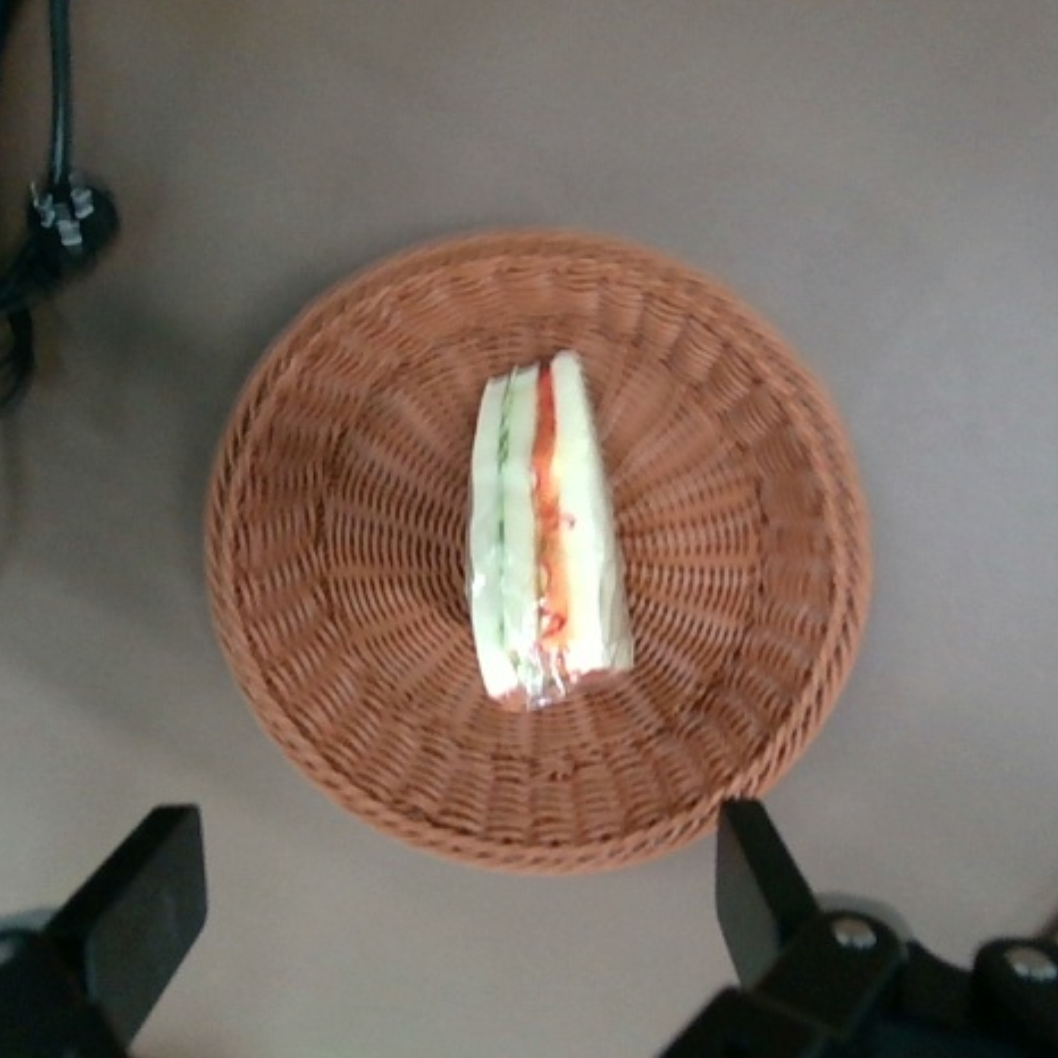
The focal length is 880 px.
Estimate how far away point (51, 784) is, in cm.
49.1
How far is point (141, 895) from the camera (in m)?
0.121
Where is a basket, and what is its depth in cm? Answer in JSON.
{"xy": [337, 489], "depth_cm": 43.2}
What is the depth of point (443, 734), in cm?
45.8
